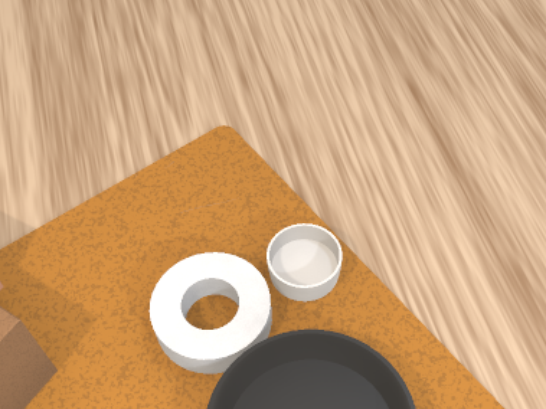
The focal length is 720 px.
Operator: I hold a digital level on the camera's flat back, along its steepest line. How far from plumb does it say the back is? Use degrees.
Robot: 54
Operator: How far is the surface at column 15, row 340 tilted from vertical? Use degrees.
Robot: 0
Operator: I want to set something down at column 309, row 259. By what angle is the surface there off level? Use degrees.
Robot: 0
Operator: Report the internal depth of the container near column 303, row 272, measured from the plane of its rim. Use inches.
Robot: 0.5
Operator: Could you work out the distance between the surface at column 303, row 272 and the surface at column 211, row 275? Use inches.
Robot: 2.1
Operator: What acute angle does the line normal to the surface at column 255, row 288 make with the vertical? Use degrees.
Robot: 0
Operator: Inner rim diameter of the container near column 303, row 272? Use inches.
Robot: 1.6
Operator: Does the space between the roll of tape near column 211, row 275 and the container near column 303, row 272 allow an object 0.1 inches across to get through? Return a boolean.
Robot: True
